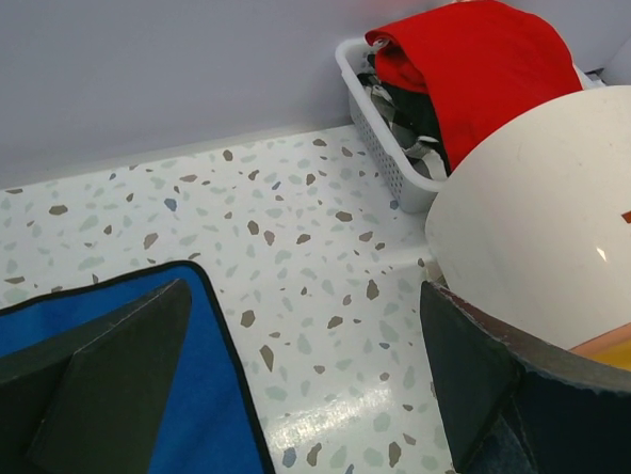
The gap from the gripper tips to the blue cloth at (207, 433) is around 0.282 m.
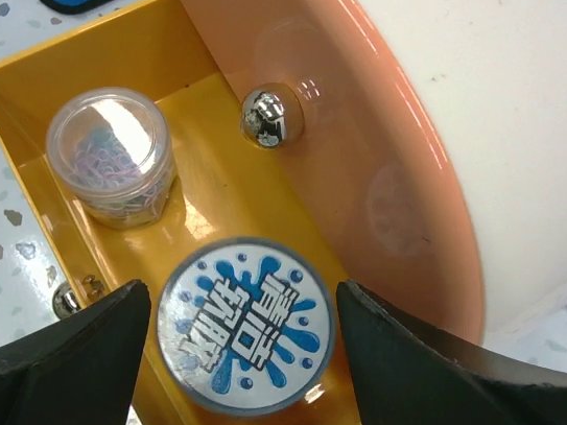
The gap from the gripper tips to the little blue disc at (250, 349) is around 0.022 m.
